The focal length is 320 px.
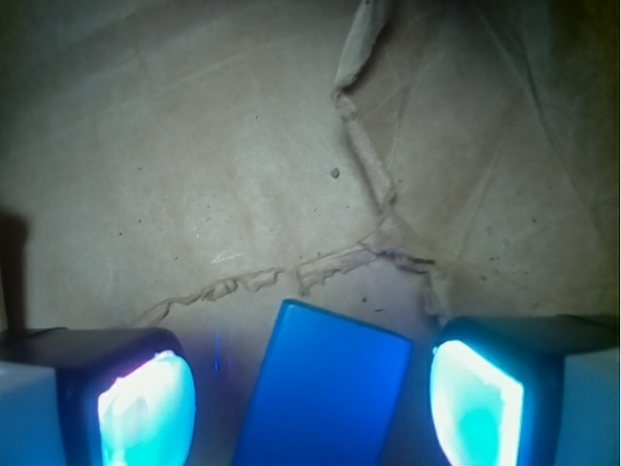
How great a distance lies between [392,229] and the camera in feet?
0.26

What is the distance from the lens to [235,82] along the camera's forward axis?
0.09 metres

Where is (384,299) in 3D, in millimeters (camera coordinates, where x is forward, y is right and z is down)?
(80, 23, 16)

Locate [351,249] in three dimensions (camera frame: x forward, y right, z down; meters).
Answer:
(0.082, 0.015, 0.003)

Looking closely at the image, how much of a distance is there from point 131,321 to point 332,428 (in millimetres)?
57

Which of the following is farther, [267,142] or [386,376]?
[267,142]

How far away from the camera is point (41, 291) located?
0.275ft

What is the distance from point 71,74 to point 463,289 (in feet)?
0.41

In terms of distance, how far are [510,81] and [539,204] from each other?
3.4 centimetres

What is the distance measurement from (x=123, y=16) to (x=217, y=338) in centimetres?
9.3

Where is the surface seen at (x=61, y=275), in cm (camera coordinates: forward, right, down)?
(8.5, -6.4, 1.0)

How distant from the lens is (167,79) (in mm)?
89

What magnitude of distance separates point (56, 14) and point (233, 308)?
0.10 metres

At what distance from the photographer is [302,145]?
8.7 centimetres

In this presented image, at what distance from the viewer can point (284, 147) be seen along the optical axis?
87 millimetres

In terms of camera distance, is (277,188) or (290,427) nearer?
(290,427)

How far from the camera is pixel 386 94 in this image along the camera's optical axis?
7.8 centimetres

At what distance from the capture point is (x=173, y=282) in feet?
0.28

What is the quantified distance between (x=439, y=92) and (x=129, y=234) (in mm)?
90

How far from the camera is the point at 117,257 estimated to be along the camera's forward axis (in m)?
0.09

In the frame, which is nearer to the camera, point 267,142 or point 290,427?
point 290,427
